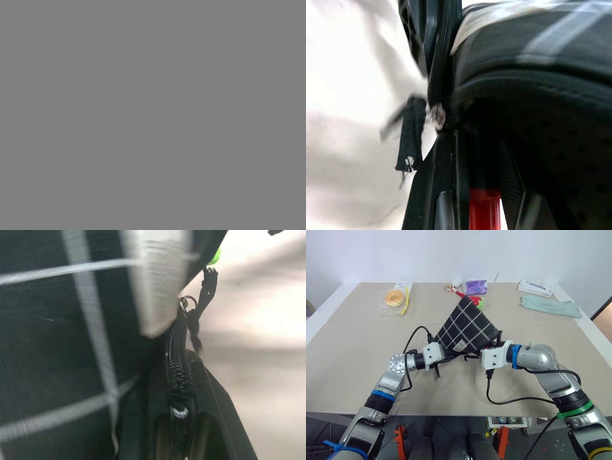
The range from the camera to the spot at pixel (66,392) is 62 millimetres.
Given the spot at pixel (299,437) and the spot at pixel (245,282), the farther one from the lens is the spot at pixel (245,282).
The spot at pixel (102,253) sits 60 millimetres from the camera.
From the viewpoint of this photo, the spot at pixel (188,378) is 64 millimetres away.
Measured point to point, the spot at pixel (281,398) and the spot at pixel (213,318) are 106 millimetres apart.
